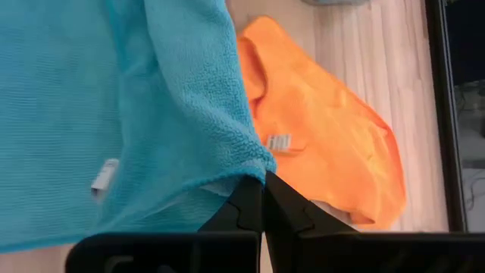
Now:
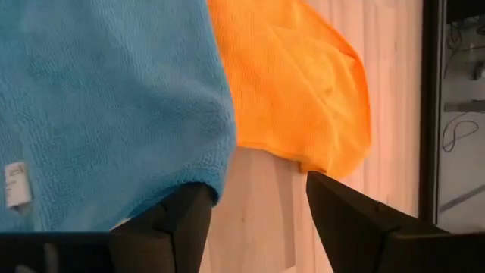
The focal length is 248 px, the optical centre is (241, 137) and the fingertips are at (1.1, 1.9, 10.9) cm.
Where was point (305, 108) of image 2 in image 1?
[355, 170]
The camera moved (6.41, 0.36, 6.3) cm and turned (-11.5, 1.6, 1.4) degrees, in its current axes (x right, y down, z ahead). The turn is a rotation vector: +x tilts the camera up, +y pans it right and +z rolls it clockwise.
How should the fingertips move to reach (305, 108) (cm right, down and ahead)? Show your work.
Same point in image 1: (355, 170)
Lens distortion: small
With the camera's turn undone = (355, 170) rotated by (11.5, -1.6, -1.4) degrees = (346, 117)
Shift in x = 346 − 305 = 41 px
Pixels from centre = 346 − 241 = 105 px
Depth = (focal length × move right − pixels from centre × move ahead) ÷ shift = (248 × 6.41 − 105 × 6.3) ÷ 41 = (1589.68 − 661.5) ÷ 41 = 928.18 ÷ 41 = 22.6 cm
Right of the camera = (x − centre x) × depth ÷ focal length = (305 − 241) × 22.6 ÷ 248 = 5.8 cm
Down from the camera = (y − centre y) × depth ÷ focal length = (108 − 137) × 22.6 ÷ 248 = -2.6 cm
From the fingertips = (right, down, depth) − fingertips = (5.8, -2.6, 22.6) − (1.1, 1.9, 10.9) = (4.7, -4.5, 11.7) cm
Between the fingers? no
